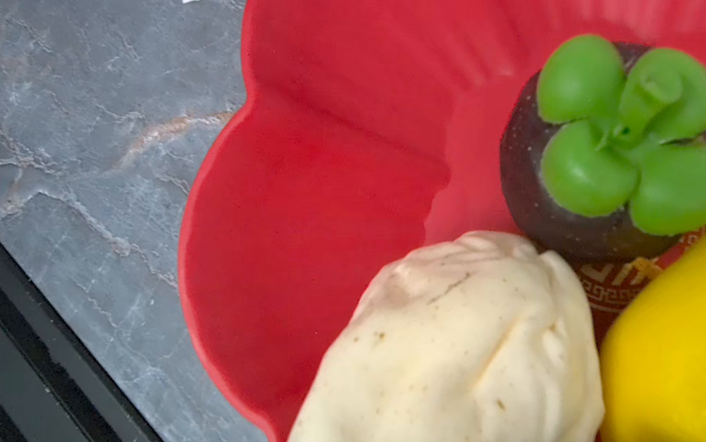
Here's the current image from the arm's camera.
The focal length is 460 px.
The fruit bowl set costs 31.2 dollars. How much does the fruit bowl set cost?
31.2 dollars

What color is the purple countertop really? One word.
Gray

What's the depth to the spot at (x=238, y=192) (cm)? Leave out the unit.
14.7

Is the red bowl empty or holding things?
Holding things

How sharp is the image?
Slightly soft

